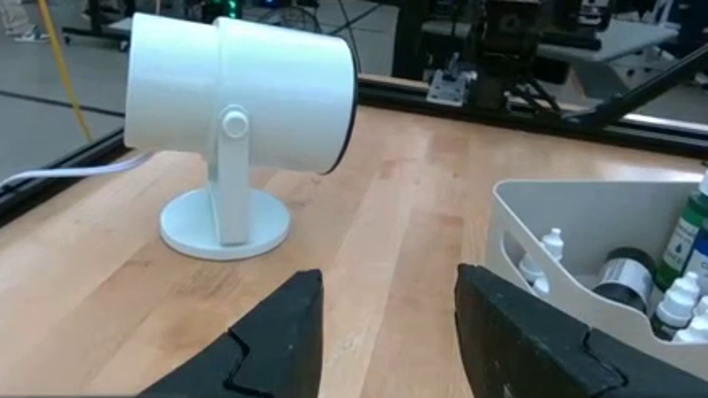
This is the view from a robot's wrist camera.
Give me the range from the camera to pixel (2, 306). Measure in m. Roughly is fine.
0.31 metres, roughly.

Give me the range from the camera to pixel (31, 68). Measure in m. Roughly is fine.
3.19 metres, roughly.

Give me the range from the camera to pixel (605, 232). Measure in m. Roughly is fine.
0.38 metres, roughly.

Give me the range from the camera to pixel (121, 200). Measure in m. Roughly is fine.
0.43 metres, roughly.

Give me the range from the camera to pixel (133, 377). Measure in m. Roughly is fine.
0.27 metres, roughly.

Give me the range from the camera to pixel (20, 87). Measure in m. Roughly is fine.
2.84 metres, roughly.

